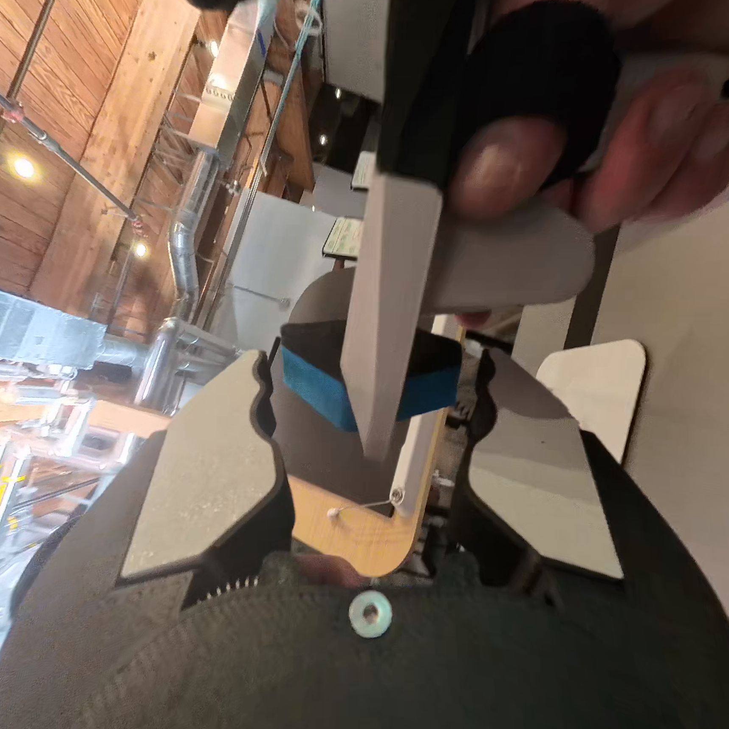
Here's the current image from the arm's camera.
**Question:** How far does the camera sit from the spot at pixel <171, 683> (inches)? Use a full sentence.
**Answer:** In this image, the depth of the spot at pixel <171, 683> is roughly 1.7 inches.

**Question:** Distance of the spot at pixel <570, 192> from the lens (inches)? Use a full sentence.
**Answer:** Seen from the camera, the spot at pixel <570, 192> lies at a depth of 4.8 inches.

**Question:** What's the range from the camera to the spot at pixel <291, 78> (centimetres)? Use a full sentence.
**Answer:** From where the picture was taken, the spot at pixel <291, 78> is about 461.6 centimetres away.

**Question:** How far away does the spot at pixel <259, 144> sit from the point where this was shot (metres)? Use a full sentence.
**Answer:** Looking through the camera, the spot at pixel <259, 144> is about 4.883 metres away.

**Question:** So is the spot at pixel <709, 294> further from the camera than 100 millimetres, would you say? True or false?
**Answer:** True.

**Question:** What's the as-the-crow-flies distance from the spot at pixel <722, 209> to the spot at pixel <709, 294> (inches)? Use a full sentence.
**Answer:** Taking depth into account, the spot at pixel <722, 209> and the spot at pixel <709, 294> are 2.9 inches apart.

